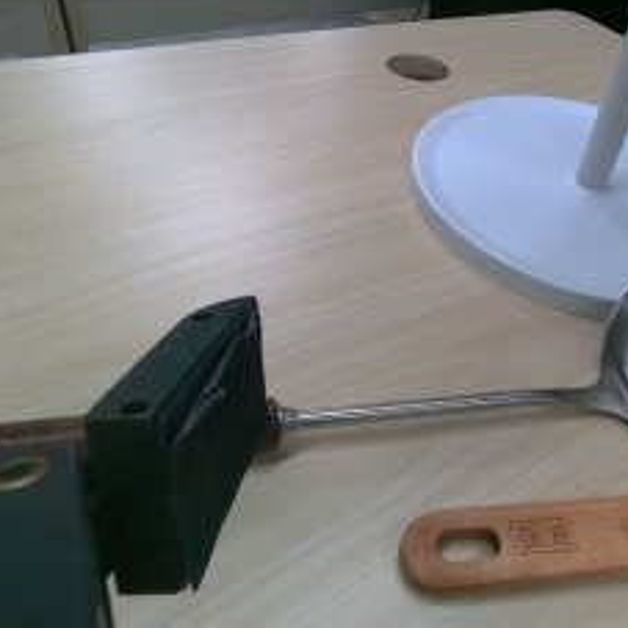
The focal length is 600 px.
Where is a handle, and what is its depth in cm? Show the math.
Pixel: (626, 538)
Opposite edges: (591, 503), (593, 577)
Apparent span = sqrt((593 - 591)^2 + (577 - 503)^2) = 74 px
Real span: about 2.3 cm
Distance from the camera = focal length * real span / apparent span = 600 * 2.3 / 74 = 18.6 cm
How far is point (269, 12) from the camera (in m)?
1.476
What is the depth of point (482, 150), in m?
0.352
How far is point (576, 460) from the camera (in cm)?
21.8
